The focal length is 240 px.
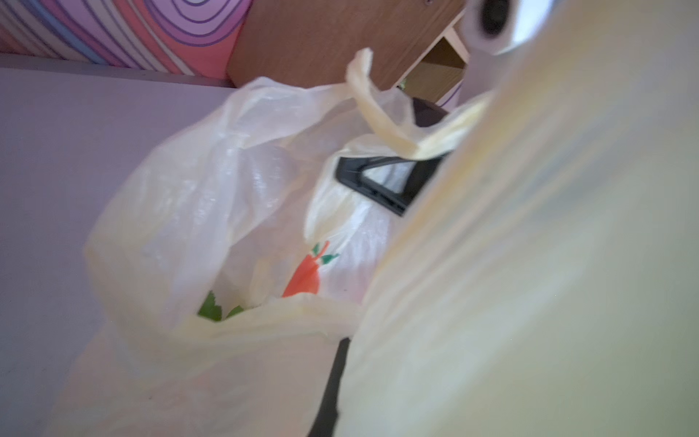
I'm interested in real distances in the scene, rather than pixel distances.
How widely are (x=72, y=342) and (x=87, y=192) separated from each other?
140 mm

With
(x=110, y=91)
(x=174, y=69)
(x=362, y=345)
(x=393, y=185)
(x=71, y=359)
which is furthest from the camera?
(x=174, y=69)

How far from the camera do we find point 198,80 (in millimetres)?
439

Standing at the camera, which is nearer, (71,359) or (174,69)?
(71,359)

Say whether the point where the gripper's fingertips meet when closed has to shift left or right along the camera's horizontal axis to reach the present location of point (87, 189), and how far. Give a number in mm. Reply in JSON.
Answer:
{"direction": "left", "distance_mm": 278}

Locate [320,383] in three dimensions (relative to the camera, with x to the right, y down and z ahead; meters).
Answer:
(-0.020, 0.103, 0.160)

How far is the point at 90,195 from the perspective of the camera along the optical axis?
25.7cm

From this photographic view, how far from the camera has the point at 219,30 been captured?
0.412 meters

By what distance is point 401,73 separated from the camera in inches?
12.55

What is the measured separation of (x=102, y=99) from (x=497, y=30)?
0.432m

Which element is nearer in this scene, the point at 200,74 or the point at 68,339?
the point at 68,339

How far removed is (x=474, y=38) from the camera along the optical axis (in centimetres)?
13.7

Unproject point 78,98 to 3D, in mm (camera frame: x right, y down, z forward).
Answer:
(-325, -129, 290)

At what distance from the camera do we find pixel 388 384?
7.4cm

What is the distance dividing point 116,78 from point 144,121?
0.223 feet

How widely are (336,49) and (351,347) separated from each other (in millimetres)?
378

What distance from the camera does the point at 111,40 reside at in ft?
1.090

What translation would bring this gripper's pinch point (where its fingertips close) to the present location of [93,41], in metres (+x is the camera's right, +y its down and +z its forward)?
(-0.340, -0.263, 0.227)

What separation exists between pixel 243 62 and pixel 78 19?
0.206 m

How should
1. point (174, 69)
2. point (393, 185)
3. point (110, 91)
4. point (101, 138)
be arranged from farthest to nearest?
point (174, 69) > point (110, 91) > point (101, 138) > point (393, 185)

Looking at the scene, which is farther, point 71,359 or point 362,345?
point 71,359

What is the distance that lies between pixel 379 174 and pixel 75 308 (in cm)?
28.1

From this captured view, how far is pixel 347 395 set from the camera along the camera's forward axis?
0.222ft

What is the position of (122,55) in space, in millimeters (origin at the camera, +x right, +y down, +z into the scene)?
(-332, -215, 353)

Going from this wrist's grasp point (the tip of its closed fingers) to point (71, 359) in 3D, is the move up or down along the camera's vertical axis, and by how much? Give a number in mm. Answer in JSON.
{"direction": "down", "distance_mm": 59}

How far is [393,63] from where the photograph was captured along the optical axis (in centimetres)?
32.0

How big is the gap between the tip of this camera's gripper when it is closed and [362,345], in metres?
0.020
